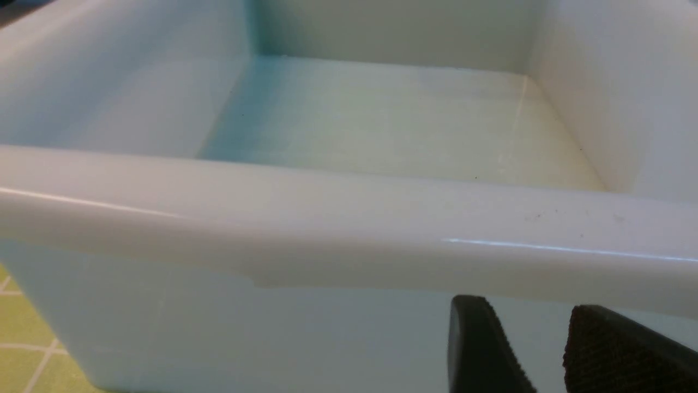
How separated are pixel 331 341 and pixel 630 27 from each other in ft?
1.136

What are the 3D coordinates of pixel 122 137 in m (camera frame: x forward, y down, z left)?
(0.268, -0.035, 0.124)

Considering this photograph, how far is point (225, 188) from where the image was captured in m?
0.125

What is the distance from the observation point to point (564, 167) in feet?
1.346

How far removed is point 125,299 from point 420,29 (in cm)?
44.2

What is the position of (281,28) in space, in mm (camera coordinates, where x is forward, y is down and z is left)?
(532, -188, 75)

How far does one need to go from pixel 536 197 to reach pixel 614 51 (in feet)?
1.087

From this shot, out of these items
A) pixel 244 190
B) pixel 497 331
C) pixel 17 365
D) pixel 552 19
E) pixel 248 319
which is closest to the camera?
pixel 497 331

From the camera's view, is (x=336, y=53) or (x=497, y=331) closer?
(x=497, y=331)

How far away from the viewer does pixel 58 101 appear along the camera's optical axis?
213mm

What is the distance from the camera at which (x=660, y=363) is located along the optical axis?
0.086 meters

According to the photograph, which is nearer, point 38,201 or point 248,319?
point 38,201

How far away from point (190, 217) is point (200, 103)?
292 millimetres

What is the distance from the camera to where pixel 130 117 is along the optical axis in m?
0.275

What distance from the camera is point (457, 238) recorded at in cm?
11.4

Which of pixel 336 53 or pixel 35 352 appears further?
pixel 336 53

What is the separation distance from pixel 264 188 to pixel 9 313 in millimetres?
223

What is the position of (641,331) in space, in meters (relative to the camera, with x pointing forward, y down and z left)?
(0.098, 0.025, -0.057)

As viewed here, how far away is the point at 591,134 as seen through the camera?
1.349 ft

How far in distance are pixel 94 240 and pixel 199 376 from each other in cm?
10.5

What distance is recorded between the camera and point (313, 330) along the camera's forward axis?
0.169 meters

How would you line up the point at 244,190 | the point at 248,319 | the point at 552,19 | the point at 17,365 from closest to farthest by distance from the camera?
the point at 244,190 < the point at 248,319 < the point at 17,365 < the point at 552,19

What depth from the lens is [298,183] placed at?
126 mm
